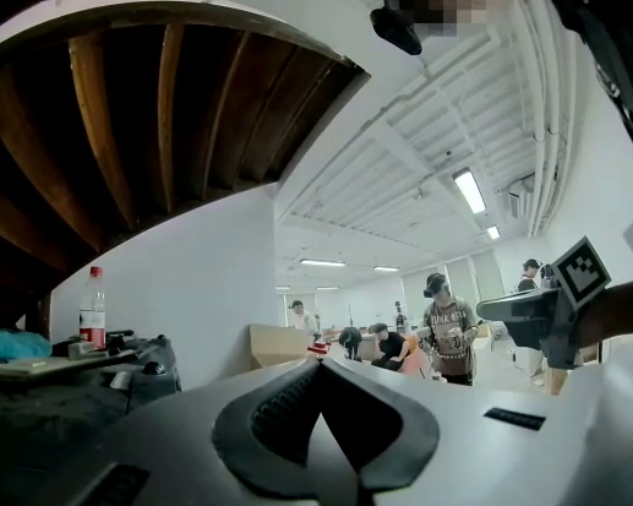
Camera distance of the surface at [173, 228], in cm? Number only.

115.2

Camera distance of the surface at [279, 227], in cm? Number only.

260.0

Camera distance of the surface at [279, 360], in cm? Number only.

122.2

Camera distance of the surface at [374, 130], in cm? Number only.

119.6

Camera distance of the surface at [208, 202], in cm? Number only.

135.0

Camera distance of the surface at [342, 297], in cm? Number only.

478.5

